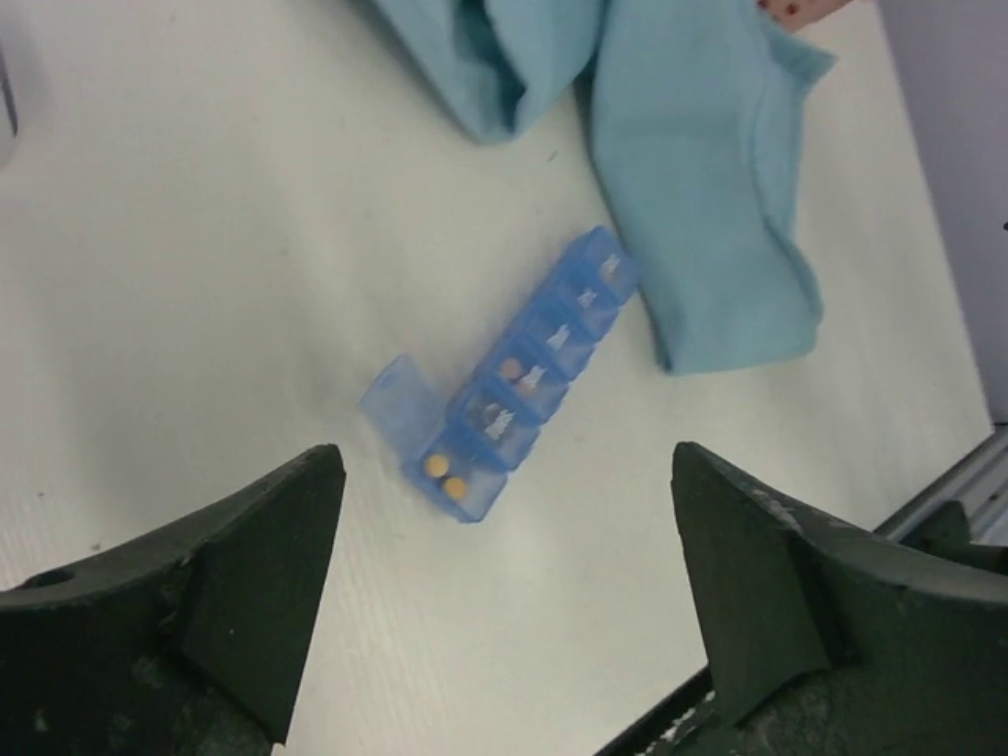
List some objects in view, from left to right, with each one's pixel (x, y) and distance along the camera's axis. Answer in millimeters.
- blue plastic pill organizer: [460, 454], 263 mm
- light blue cloth: [696, 109], 349 mm

